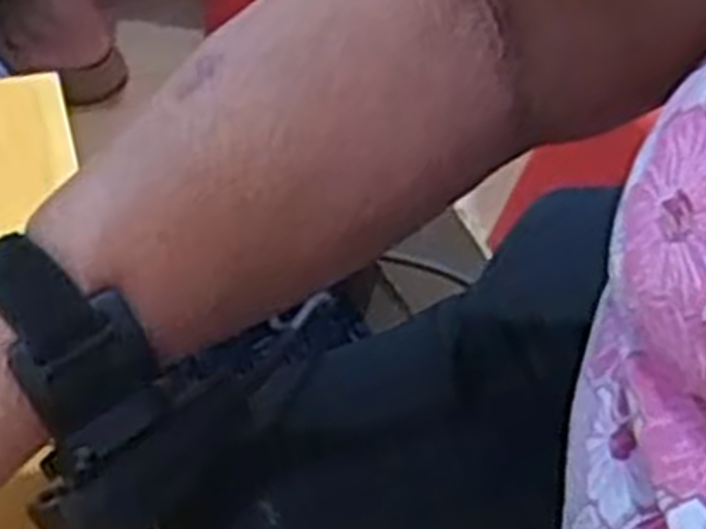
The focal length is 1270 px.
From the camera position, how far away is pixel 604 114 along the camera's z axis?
1.215 feet

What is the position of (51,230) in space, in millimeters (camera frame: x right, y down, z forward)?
(-85, -10, 356)

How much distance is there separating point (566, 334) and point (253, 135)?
0.453ft

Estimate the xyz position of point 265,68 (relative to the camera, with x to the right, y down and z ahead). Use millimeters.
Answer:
(-24, -54, 350)

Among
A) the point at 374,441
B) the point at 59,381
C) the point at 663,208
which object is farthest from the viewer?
the point at 374,441

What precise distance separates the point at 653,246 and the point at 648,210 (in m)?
0.010

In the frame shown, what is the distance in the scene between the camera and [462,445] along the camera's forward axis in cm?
43.2

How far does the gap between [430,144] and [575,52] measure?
0.153ft

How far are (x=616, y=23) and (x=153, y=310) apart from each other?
5.73 inches

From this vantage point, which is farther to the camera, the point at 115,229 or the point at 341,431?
the point at 341,431

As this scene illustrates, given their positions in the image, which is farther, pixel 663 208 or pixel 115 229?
pixel 115 229

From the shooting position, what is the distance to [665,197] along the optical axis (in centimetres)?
30.0

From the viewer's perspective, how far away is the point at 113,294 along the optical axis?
1.139 ft

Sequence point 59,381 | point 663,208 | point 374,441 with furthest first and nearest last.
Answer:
point 374,441 > point 59,381 > point 663,208

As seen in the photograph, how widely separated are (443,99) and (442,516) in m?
0.152

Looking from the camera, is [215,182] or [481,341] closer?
[215,182]

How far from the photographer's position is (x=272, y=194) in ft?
1.144

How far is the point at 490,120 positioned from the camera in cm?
36.6

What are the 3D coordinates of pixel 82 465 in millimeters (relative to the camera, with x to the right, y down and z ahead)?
(-80, 59, 371)

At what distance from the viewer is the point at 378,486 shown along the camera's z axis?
1.420 feet

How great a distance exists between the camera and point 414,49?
0.347 metres

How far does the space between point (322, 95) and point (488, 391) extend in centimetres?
13.6

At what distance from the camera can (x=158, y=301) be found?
1.151 feet
